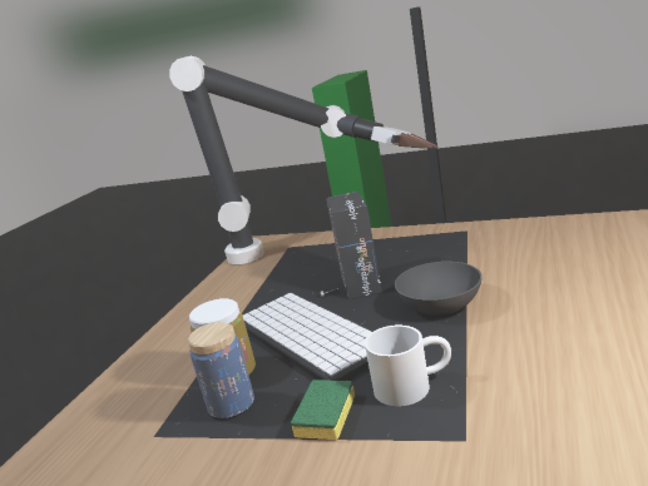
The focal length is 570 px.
depth gap the spot at pixel 330,268 vs the keyboard @ 311,337:
286 millimeters
the box @ 354,244 range from camera:
1014 millimeters
the jar @ 221,370 or the spot at pixel 235,87 in front:
the jar @ 221,370
the mug @ 401,370 observed depth:
721 millimeters
depth at the spot at pixel 295,98:
1326 millimeters
the spot at pixel 315,383 z distance from camera:
780 millimeters
